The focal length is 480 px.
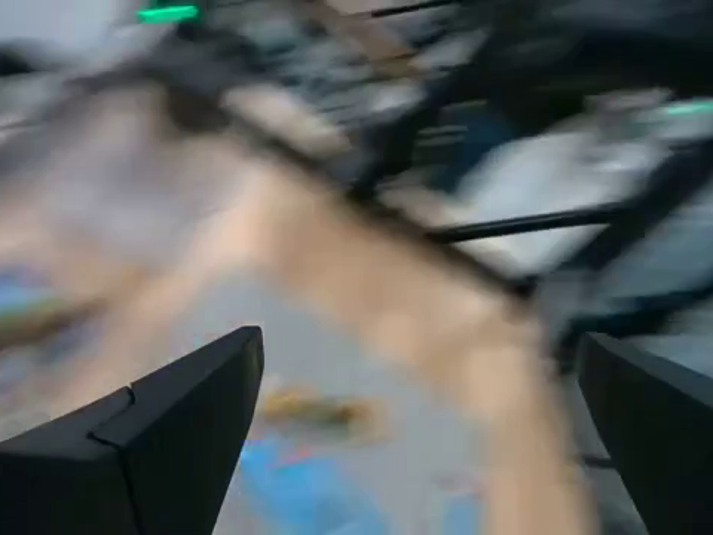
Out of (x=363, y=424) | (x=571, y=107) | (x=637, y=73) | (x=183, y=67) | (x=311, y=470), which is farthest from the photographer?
(x=183, y=67)

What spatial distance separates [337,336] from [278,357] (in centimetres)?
8.6

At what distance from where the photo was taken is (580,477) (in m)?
0.614

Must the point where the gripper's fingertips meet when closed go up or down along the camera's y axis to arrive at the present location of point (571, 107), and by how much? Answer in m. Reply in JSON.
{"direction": "up", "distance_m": 0.138}

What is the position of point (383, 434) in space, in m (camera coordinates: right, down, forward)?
(0.028, 0.168, 0.480)

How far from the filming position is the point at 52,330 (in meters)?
0.351

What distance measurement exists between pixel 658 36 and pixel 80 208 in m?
0.475

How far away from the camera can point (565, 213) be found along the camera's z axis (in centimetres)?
77.1

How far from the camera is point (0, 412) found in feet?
1.047

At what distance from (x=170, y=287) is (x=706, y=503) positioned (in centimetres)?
44.9

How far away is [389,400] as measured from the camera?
517 mm

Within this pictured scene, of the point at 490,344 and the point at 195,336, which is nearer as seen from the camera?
the point at 195,336

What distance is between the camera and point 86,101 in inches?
20.73

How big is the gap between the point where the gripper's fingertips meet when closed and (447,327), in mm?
577

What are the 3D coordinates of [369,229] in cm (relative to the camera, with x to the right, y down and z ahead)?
(2.0, -5.7, 72.9)

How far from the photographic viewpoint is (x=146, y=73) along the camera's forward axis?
1.962 feet

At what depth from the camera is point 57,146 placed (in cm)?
48.7

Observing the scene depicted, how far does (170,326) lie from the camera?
1.411 feet

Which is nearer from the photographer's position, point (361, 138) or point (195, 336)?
point (195, 336)

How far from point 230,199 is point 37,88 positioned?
8.74 inches

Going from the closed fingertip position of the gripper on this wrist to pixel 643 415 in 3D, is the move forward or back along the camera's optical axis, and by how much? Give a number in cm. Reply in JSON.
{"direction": "back", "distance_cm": 2.8}

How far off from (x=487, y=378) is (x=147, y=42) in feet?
1.944

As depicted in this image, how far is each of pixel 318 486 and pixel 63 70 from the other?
0.490 metres

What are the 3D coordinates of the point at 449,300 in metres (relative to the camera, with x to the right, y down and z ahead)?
(0.141, 0.051, 0.720)

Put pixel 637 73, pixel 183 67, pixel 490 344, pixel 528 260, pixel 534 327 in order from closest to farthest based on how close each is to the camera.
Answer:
pixel 637 73 → pixel 183 67 → pixel 490 344 → pixel 534 327 → pixel 528 260

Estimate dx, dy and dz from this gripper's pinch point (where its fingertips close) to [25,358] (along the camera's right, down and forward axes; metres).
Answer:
(-0.246, 0.044, 0.237)

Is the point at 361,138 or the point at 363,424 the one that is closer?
the point at 363,424
